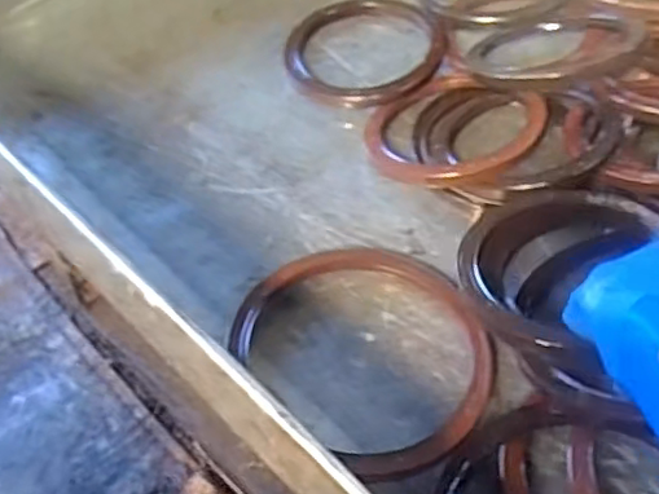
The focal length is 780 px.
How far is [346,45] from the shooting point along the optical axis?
2.537 feet

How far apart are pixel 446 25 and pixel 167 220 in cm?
34.3

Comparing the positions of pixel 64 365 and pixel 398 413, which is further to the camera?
pixel 64 365

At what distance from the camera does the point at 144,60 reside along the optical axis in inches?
30.23

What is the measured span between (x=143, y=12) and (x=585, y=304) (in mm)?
560

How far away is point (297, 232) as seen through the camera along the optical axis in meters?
0.642

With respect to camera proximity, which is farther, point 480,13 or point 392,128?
point 480,13

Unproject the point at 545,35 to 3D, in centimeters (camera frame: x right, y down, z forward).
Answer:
(20.8, -20.4, 74.6)

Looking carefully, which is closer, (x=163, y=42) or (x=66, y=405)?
(x=66, y=405)

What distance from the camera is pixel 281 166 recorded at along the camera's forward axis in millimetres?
685

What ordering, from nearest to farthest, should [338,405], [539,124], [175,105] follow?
1. [338,405]
2. [539,124]
3. [175,105]

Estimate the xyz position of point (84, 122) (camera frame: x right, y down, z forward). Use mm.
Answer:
(-219, -112, 703)

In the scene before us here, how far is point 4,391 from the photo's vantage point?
722 millimetres

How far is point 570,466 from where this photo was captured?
1.647ft

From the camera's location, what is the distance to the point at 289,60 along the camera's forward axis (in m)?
0.749

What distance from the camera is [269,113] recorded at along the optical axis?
2.369ft

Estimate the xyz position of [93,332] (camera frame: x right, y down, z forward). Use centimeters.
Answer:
(-21.9, 8.0, 73.2)

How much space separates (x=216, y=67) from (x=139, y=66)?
76 millimetres

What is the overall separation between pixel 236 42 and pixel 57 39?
6.94 inches

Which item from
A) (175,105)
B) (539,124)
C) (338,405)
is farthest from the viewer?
(175,105)

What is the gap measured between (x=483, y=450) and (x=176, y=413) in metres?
0.277

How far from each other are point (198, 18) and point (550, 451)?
544mm

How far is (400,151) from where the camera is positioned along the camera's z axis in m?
0.675
